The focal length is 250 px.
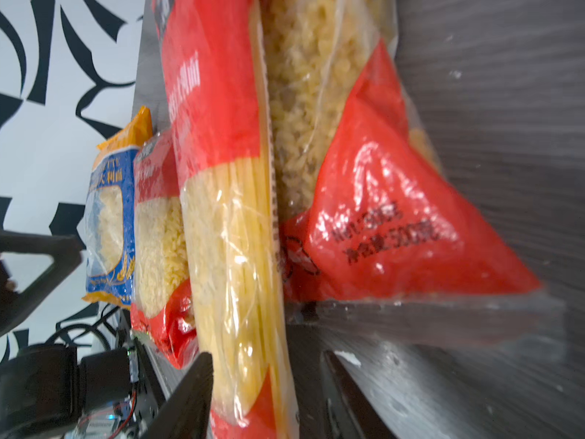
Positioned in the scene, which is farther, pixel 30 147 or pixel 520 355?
pixel 30 147

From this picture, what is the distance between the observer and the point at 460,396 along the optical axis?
9.8cm

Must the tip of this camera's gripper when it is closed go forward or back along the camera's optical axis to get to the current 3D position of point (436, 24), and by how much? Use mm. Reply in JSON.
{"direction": "forward", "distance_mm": 18}

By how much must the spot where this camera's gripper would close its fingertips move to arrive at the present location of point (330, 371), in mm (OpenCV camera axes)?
(23, -6, -14)

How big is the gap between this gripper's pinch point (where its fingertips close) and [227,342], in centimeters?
1.6

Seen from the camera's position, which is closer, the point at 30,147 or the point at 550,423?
the point at 550,423

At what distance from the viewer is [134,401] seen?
0.310 m

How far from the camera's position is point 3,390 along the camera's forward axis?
217mm

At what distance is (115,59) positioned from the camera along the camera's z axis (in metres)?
0.455

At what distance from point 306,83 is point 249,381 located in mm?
111

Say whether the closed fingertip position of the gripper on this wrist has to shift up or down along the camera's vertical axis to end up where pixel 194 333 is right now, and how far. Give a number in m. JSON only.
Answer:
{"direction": "down", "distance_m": 0.039}

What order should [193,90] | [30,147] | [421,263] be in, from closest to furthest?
[421,263] → [193,90] → [30,147]

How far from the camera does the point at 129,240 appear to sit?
0.998ft

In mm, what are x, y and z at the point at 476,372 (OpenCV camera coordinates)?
(65, 51, 96)

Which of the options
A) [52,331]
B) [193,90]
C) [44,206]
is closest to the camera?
[193,90]

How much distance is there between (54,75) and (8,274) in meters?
0.455

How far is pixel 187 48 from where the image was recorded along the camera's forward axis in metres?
0.096

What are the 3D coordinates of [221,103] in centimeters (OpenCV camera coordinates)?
(-2.7, -4.1, 9.0)

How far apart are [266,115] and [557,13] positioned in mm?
97

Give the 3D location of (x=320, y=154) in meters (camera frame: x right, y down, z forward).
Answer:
(0.010, -0.024, 0.099)

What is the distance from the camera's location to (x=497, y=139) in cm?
9.6

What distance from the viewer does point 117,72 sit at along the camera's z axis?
1.518 ft

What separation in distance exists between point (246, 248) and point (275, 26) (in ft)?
0.278

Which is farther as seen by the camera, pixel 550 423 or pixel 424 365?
pixel 424 365

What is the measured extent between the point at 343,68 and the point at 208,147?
57 millimetres

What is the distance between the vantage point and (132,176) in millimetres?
311

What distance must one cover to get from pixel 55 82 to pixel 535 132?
0.632 m
